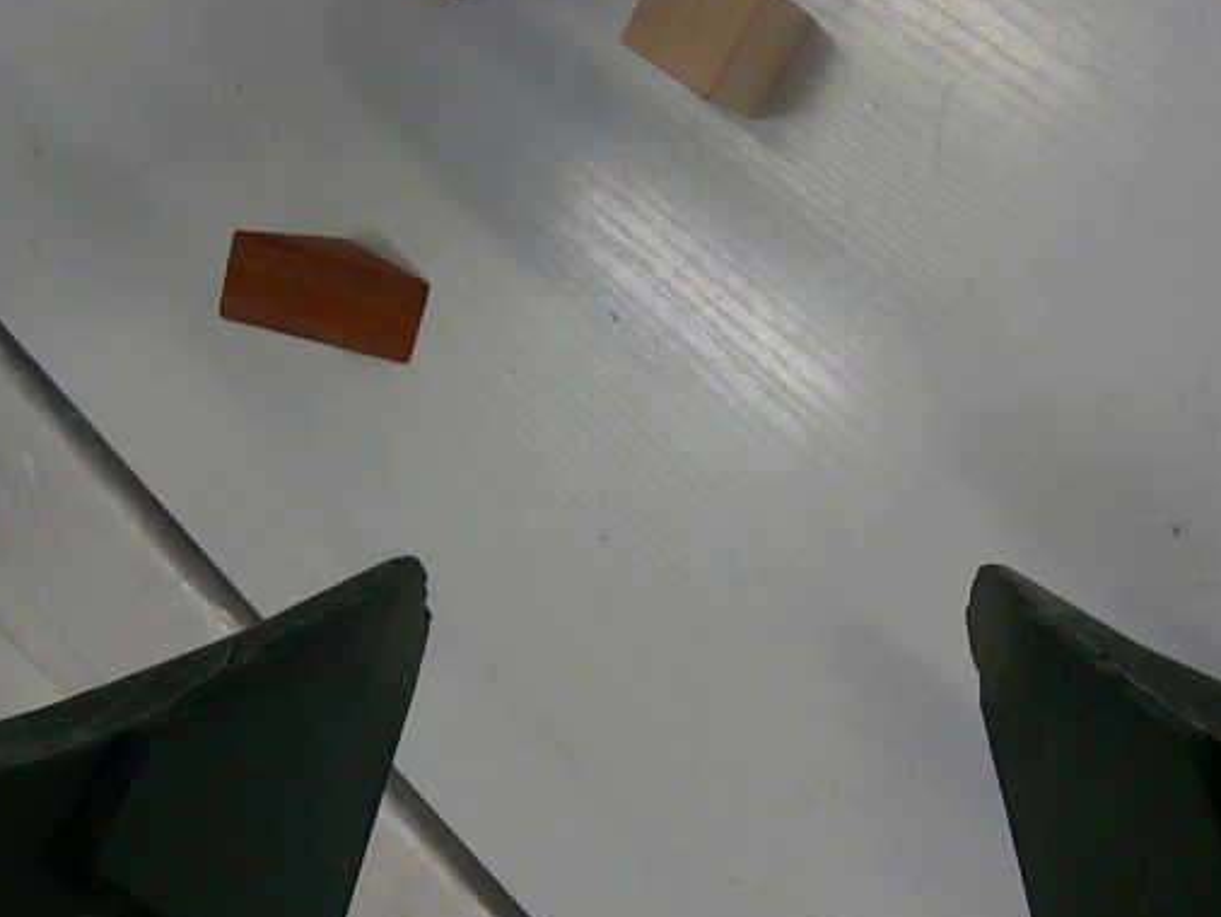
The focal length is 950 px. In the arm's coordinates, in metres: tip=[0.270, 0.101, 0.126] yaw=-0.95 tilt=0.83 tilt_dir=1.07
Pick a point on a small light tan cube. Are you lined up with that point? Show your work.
Small light tan cube: pixel (713, 22)
Going straight down, the gripper lands at: (900, 478)
Offset right in the picture ≈ -0.039 m
Offset up in the picture ≈ 0.111 m
Picture right, in the arm's axes = (cos(yaw), sin(yaw)) = (cos(-0.95), sin(-0.95)) = (0.582, -0.813)
Picture up, in the arm's axes = (-sin(yaw), cos(yaw)) = (0.813, 0.582)
Move = offset right · picture right + offset up · picture up = -0.039 · (0.582, -0.813) + 0.111 · (0.813, 0.582) = (0.068, 0.096) m
Goal = tip + move = (0.270, 0.101) + (0.068, 0.096) = (0.338, 0.197) m
Distance to move = √(0.068² + 0.096²) = 0.118 m
Lined up (within 0.02 m)? 0.118 ≥ 0.02, so no
